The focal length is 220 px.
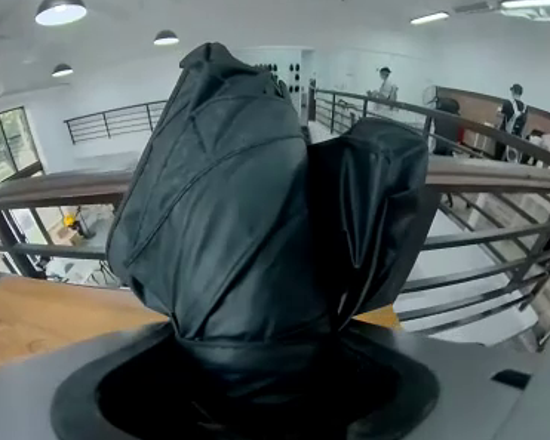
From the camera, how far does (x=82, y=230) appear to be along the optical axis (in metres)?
5.30

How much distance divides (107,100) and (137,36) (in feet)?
6.56

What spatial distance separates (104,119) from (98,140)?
0.72 m

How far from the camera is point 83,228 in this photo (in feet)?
17.55

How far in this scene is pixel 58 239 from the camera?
4.65m

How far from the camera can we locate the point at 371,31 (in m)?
4.75

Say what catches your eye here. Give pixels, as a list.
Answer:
- umbrella [254,211]

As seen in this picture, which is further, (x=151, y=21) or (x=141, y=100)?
(x=141, y=100)

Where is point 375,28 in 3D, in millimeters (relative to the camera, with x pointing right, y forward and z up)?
(2845, 4681, 4982)

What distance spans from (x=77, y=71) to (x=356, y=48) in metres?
7.68

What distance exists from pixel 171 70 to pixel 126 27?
63.78 inches

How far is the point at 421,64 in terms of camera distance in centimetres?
518.3

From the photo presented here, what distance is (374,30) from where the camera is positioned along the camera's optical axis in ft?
15.46

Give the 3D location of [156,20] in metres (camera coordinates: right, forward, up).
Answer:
(-2.692, 3.802, 4.901)

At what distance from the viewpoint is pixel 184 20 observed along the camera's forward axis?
158.71 inches

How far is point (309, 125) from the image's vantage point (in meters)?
6.67
